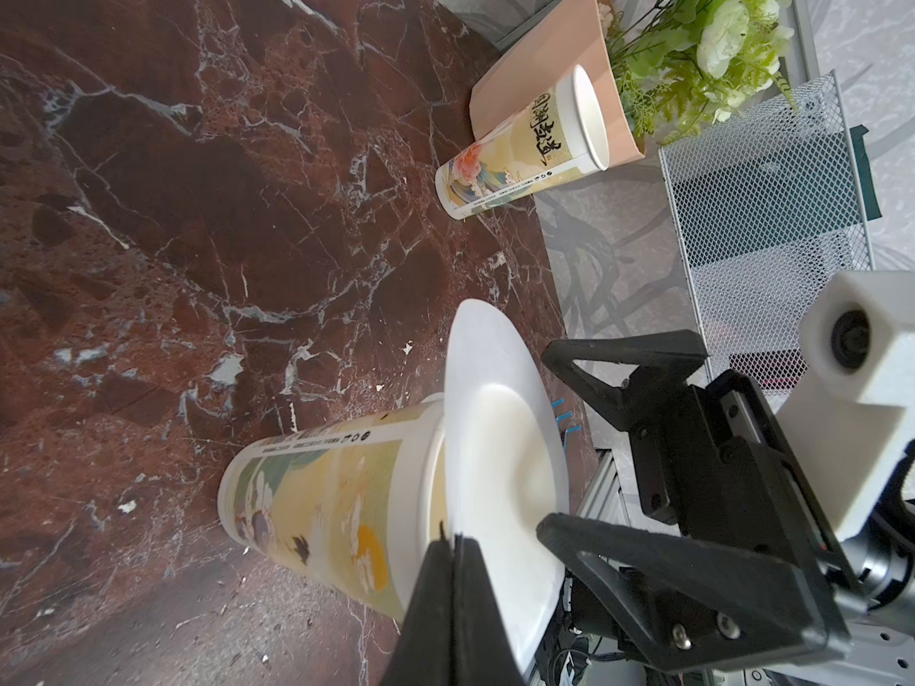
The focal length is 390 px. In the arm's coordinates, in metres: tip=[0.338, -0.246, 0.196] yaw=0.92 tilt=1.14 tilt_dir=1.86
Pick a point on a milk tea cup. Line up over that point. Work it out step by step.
Milk tea cup: at (323, 505)
Where the gripper would land: (391, 551)
Gap right in the picture ≈ 0.008 m, after correcting for the viewing angle (in raw pixels, the point is left of the landing spot)
Gap up in the picture ≈ 0.011 m
Picture right, in the arm's axes = (cos(yaw), sin(yaw)) = (cos(0.92), sin(0.92)) = (0.606, 0.796)
Picture up, in the arm's axes = (-sin(yaw), cos(yaw)) = (-0.796, 0.606)
Move = gap right × picture right + gap up × picture up = 0.008 × (0.606, 0.796) + 0.011 × (-0.796, 0.606) = (-0.004, 0.013) m
Goal = tip + move = (0.338, -0.246) + (-0.004, 0.013) = (0.334, -0.233) m
Length of the move = √((-0.004)² + 0.013²) = 0.014 m
Lined up already (within 0.02 m)? 0.014 < 0.02, so yes
